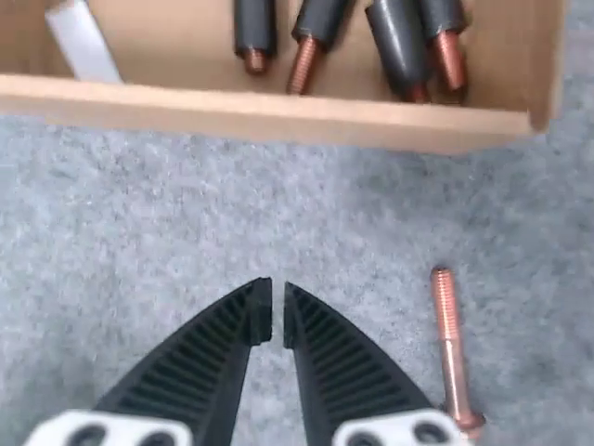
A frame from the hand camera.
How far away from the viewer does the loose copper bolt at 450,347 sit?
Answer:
18.0 cm
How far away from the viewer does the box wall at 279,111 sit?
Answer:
11.5 cm
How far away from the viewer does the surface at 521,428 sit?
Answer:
19.1 cm
